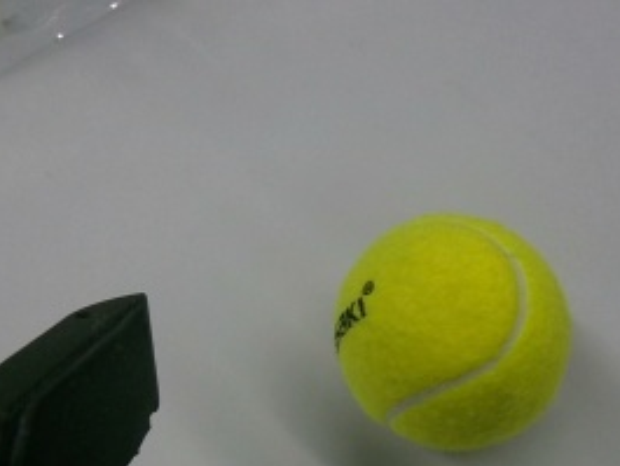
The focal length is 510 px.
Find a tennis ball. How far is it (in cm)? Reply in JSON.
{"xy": [452, 329], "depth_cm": 11.8}
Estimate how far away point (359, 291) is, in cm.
13.2
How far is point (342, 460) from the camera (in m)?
0.16
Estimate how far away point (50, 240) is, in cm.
20.8
